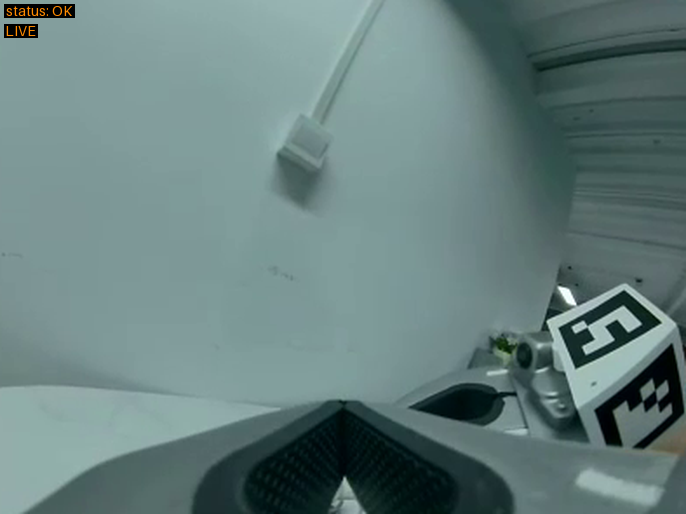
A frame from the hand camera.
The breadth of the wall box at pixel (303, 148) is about 78 millimetres.
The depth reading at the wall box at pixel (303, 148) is 461 millimetres.
